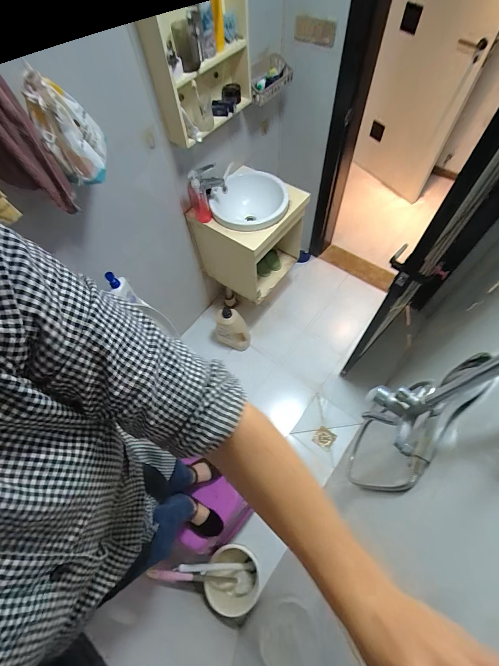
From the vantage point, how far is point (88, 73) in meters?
0.935

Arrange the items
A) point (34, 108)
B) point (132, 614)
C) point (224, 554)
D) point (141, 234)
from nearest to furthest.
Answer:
point (34, 108) < point (132, 614) < point (224, 554) < point (141, 234)

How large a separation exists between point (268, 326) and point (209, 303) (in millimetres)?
431

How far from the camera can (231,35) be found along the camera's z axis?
0.801 metres

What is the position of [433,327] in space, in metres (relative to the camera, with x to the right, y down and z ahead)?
(1.149, -0.036, 1.851)

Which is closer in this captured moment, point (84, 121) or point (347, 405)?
point (84, 121)

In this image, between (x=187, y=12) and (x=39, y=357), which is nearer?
(x=39, y=357)

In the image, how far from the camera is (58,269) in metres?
0.199

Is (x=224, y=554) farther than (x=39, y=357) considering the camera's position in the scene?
Yes

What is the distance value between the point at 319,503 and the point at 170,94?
106.8cm

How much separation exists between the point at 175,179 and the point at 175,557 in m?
1.427

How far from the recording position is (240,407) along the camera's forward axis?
0.858ft

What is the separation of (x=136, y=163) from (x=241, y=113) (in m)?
0.444

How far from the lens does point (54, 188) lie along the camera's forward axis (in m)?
0.727

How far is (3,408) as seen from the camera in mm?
166

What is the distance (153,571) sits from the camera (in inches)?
40.55

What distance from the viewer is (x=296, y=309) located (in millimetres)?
2068

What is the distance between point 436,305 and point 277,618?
71.81 inches

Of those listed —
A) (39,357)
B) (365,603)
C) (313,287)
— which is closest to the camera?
(39,357)

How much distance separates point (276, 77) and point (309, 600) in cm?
206.7

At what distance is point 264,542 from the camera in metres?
1.311

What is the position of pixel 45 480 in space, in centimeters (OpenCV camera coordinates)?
(-13.1, 9.4, 19.0)

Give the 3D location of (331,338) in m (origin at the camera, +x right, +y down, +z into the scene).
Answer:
(0.533, 0.035, 1.934)
